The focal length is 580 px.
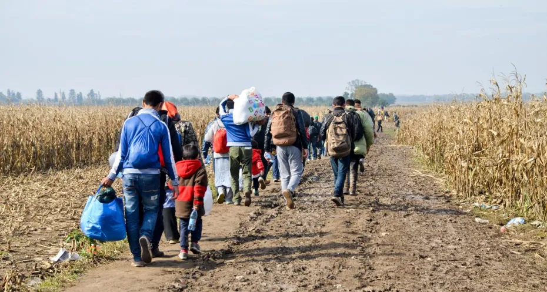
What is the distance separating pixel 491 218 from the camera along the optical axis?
390 inches

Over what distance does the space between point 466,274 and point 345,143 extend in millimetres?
4305

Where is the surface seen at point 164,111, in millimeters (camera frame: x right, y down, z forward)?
(-1306, -418, 6984)

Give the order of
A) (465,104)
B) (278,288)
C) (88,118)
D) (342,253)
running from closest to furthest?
(278,288) → (342,253) → (465,104) → (88,118)

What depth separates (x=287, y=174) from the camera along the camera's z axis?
10266mm

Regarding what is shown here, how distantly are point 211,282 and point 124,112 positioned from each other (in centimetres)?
1794

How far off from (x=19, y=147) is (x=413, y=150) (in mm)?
16606

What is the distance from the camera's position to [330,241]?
786 cm

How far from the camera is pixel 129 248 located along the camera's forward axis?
716 cm

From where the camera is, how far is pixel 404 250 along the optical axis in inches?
290

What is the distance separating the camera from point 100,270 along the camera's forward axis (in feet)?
21.5

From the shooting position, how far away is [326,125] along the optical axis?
10859mm

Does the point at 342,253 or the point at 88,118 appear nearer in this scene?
the point at 342,253

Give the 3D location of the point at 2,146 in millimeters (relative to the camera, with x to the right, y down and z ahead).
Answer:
(-7174, 16, 15336)

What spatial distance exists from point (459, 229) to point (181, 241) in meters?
4.44

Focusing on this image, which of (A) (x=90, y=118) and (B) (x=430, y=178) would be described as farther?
(A) (x=90, y=118)

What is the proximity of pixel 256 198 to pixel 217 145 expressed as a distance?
1.73 m

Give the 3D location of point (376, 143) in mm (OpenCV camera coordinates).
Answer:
(5854, -167, 32906)

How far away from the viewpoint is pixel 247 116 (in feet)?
32.6

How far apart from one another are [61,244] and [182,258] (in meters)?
2.08

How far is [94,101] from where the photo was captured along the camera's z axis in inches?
987

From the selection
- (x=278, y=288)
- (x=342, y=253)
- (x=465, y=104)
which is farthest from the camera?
(x=465, y=104)

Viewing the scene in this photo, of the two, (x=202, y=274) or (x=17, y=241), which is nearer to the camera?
(x=202, y=274)
